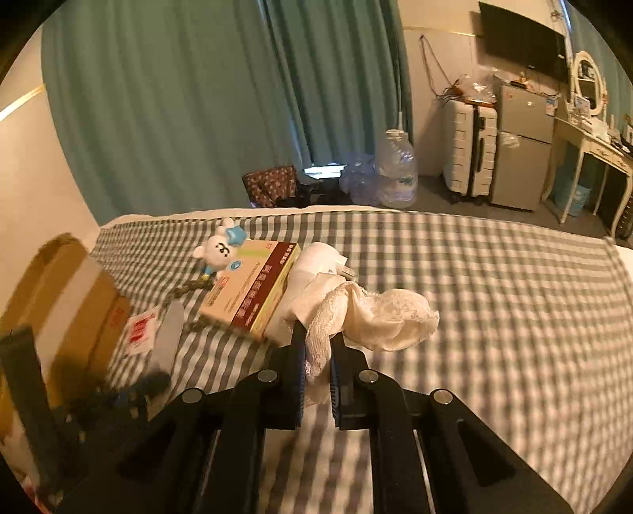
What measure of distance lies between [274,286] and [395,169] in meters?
1.21

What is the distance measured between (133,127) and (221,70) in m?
0.65

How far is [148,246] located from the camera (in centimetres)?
36.8

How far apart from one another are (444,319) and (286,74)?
74.20 inches

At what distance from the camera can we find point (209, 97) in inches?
35.54

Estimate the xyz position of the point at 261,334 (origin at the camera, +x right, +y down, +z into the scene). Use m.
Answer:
(-0.046, 0.058, 0.195)

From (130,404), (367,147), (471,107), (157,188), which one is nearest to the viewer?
(130,404)

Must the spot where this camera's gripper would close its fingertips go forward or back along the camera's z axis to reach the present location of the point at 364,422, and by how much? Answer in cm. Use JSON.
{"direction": "back", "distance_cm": 6.6}

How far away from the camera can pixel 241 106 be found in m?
1.15

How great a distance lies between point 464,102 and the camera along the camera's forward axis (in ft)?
3.00

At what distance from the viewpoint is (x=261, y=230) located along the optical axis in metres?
0.31

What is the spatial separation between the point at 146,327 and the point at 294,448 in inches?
9.03

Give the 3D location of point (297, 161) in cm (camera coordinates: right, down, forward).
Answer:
(-15.2, -82.7, 182.1)

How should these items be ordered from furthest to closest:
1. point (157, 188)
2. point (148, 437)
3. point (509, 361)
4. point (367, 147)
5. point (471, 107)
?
point (367, 147)
point (471, 107)
point (157, 188)
point (509, 361)
point (148, 437)

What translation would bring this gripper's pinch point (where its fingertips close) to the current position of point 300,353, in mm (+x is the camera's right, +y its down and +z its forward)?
(-8, -1, -36)

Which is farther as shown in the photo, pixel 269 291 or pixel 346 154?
pixel 346 154

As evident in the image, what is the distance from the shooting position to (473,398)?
0.444 feet

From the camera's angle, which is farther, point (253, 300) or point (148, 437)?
point (253, 300)

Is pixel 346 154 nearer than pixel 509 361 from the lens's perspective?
No

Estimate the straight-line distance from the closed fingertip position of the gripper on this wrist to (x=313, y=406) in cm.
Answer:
8.0

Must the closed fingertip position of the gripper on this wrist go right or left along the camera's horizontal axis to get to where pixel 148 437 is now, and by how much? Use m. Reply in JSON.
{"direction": "left", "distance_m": 0.047}

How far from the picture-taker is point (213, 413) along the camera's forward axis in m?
0.06

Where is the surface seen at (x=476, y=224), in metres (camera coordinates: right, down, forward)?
(0.190, -0.048, 0.243)

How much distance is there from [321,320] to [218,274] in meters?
0.20

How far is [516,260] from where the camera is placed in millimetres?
205

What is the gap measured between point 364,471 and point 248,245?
0.815 feet

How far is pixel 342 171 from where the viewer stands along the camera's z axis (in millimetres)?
1413
